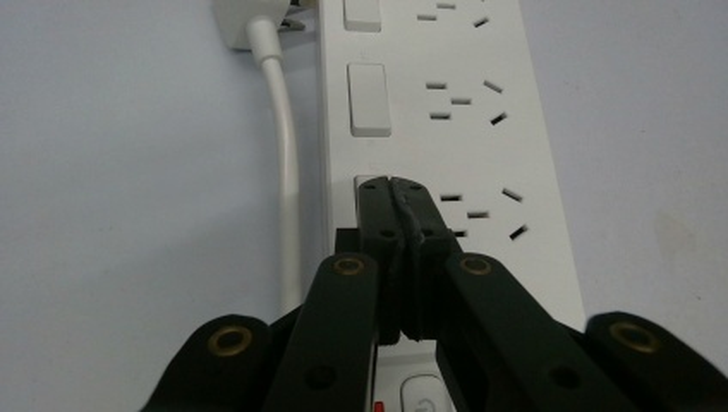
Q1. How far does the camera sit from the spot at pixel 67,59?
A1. The depth is 149 mm.

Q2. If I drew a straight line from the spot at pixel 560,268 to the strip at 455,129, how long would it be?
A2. Looks like 62 mm.

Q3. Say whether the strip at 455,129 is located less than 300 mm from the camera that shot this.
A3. Yes.

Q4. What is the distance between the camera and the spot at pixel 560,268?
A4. Somewhere near 130 mm.

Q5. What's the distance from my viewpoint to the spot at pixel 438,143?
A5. About 136 mm from the camera.

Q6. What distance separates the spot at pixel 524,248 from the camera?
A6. Depth: 130 mm.

